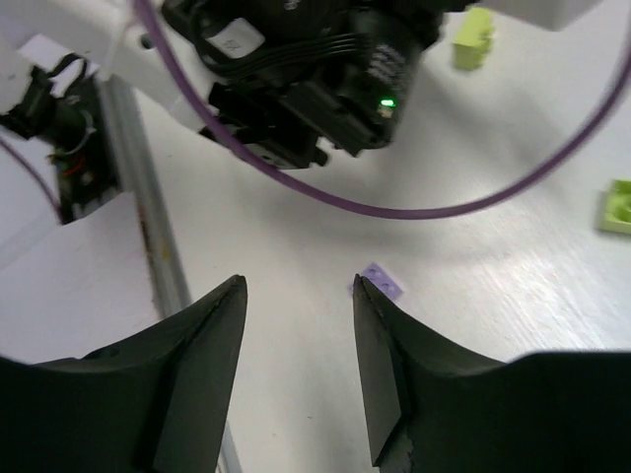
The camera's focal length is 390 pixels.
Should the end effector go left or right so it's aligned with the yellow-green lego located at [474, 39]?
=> right
